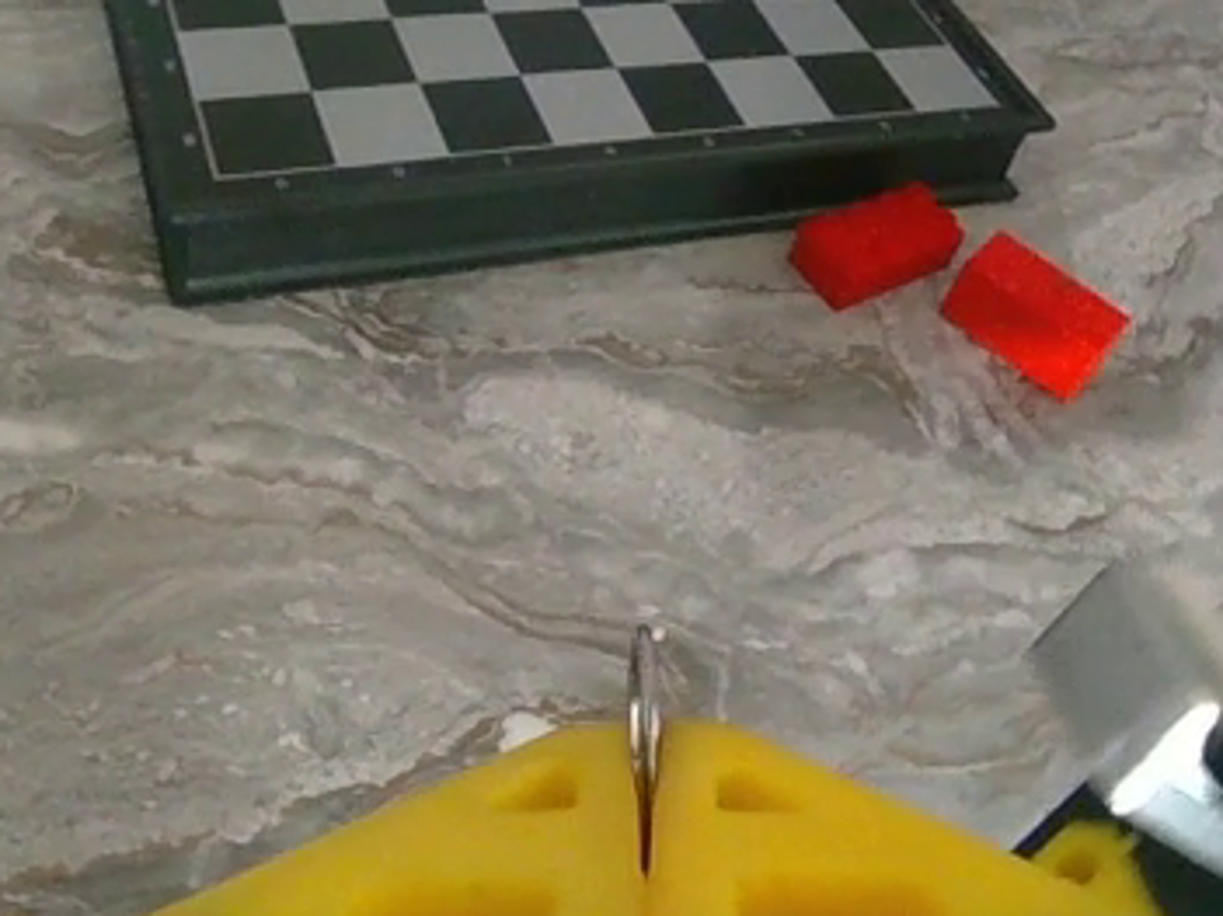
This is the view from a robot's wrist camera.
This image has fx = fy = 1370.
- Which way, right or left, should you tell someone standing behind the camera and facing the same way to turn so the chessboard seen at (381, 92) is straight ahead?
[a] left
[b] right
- [a] left
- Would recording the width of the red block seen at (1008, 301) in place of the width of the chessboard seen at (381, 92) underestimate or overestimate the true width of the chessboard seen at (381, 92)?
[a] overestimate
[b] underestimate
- [b] underestimate
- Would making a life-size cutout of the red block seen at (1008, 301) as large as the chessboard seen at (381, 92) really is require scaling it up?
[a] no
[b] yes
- [b] yes
